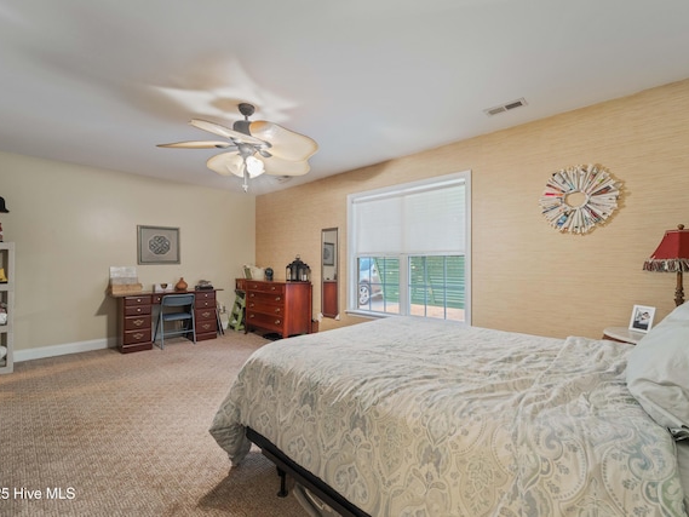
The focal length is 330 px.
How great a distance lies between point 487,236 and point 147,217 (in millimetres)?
4840

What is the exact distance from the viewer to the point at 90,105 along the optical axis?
8.87ft

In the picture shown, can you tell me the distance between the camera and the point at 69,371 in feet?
12.3

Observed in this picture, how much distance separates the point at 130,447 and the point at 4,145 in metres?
3.77

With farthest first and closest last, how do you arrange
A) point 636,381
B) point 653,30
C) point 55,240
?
point 55,240
point 653,30
point 636,381

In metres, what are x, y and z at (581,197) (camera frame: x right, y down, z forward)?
(1.95, -0.50, 2.62)

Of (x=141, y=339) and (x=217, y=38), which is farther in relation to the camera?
(x=141, y=339)

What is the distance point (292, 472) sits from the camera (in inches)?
60.5

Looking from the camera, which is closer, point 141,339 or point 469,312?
point 469,312

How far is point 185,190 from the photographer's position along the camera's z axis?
546cm

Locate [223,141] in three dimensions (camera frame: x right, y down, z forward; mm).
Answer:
(-1207, -1179, 3300)

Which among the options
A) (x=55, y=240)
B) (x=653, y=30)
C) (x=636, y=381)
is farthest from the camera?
(x=55, y=240)

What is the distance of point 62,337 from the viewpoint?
14.5ft

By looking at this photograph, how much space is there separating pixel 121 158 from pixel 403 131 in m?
3.47

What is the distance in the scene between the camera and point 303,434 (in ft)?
4.85

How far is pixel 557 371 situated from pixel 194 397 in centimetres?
292

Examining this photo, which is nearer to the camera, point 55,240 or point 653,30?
point 653,30

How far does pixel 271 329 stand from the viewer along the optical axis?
5027 millimetres

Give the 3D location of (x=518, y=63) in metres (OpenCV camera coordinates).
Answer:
(1.12, -1.25, 2.06)

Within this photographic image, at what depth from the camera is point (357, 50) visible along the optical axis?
1964mm

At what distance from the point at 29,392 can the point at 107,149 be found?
2.59 metres

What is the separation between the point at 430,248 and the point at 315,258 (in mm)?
1930

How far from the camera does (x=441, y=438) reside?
1.05m
